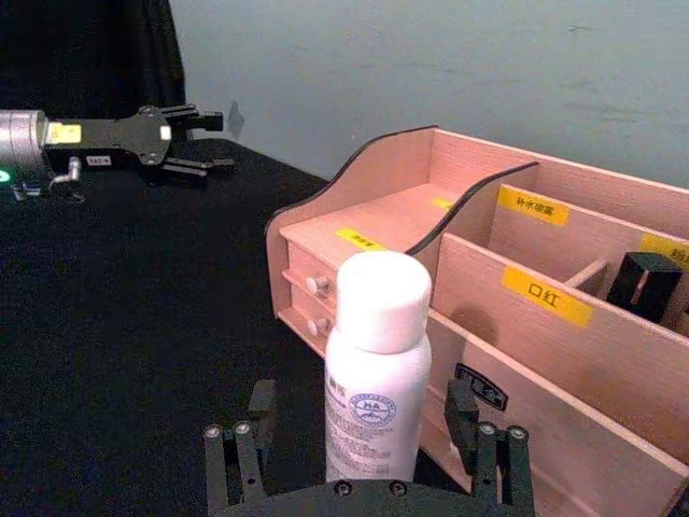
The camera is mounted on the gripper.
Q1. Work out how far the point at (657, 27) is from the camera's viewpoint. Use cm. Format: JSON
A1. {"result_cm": 31.6}

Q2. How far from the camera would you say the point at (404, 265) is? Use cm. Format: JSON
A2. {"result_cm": 16.1}

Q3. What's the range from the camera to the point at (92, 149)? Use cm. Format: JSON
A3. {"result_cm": 34.6}

